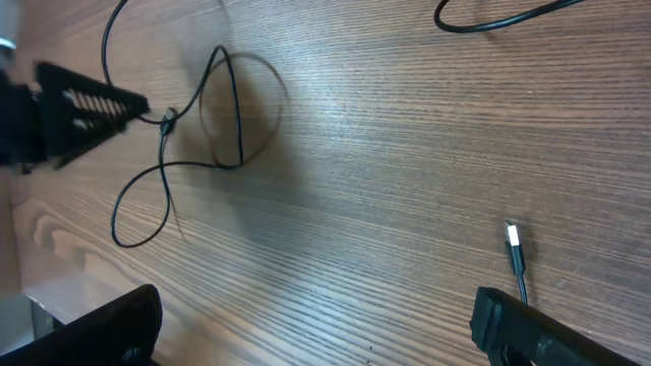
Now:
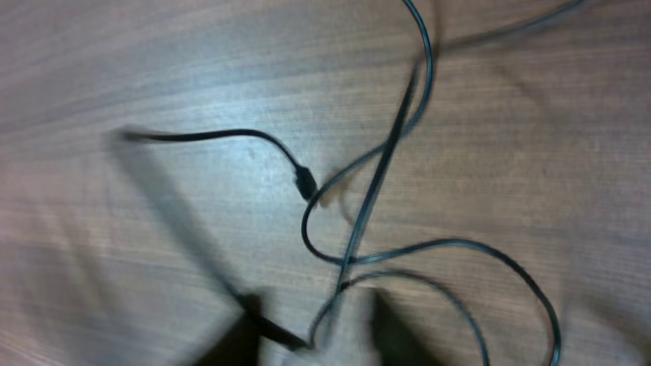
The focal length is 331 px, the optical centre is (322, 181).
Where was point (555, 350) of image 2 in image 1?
out of view
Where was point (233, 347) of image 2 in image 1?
on the gripper
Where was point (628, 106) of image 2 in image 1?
out of view
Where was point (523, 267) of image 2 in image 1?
out of view
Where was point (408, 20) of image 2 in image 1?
out of view
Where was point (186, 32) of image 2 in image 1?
out of view
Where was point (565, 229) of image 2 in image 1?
out of view
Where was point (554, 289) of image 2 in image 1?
out of view
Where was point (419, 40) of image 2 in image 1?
out of view
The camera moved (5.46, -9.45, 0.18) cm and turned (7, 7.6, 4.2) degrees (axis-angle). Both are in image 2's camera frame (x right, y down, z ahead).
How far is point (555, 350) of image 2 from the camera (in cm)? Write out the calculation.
Match in image 1: out of view, so can't triangulate
Estimated depth ≈ 17.8 cm
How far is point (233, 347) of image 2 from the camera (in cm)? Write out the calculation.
Match in image 1: it moves with the camera, so can't triangulate
Estimated depth ≈ 6.3 cm
